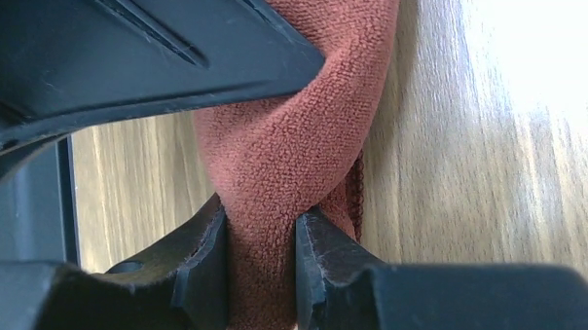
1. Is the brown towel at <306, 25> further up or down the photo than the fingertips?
up
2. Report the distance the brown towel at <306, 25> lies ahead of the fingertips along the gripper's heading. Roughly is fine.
about 1 centimeter
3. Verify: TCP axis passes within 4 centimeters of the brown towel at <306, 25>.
no
